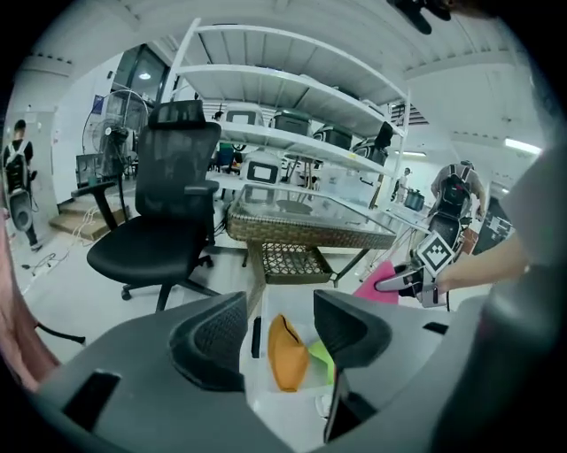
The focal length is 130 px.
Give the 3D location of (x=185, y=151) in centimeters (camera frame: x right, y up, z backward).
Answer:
(-51.8, 42.4, -58.7)

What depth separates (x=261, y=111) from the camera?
813 mm

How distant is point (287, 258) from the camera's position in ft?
2.407

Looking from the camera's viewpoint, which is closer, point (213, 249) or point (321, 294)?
point (321, 294)

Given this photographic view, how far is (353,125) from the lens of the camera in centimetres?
105.2

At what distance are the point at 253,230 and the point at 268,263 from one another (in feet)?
1.292

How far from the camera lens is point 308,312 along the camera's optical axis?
2.604 feet

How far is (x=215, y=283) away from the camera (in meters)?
0.856

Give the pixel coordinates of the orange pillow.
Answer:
[286,352]

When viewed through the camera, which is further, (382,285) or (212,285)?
(212,285)

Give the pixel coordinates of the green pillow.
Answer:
[320,357]

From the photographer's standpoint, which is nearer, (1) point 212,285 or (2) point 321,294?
(2) point 321,294

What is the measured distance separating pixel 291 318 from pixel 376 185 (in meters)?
1.355

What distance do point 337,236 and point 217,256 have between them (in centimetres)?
104.2

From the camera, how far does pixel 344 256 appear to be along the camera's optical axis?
151.0cm

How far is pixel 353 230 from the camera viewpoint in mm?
376

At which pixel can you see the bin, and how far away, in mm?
(282, 302), 835 mm

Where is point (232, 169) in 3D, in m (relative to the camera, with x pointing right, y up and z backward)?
(-0.613, 0.769, -1.602)

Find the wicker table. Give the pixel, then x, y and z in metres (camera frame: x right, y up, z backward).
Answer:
(306, 226), at (0.068, 0.006, -0.341)

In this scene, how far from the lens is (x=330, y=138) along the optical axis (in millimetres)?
904

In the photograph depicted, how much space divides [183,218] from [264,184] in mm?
617
